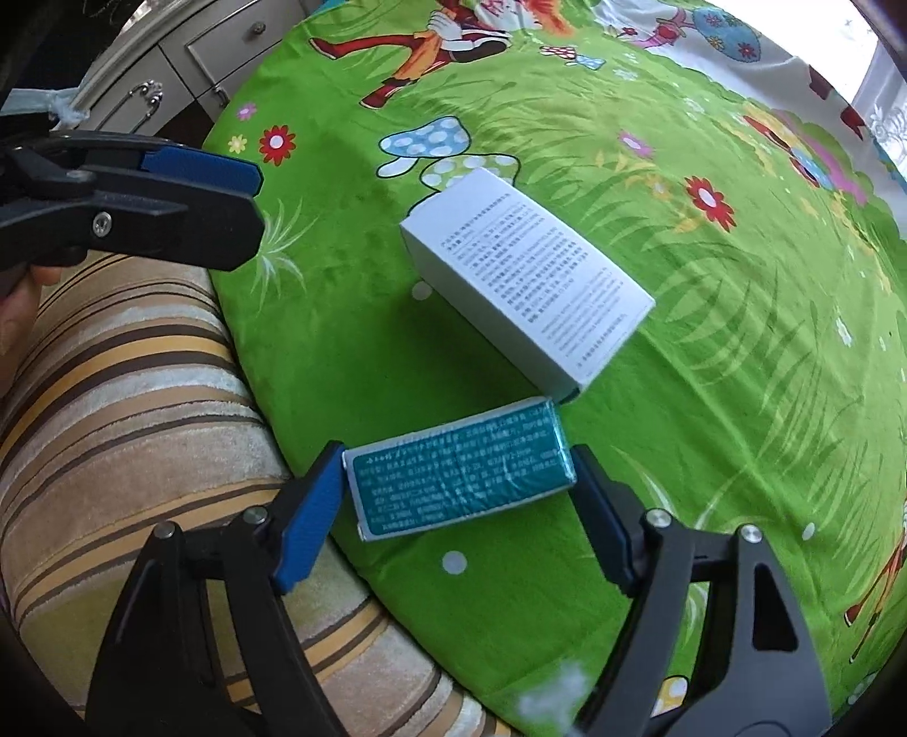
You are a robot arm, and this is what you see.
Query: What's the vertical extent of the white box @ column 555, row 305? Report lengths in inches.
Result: 1.5
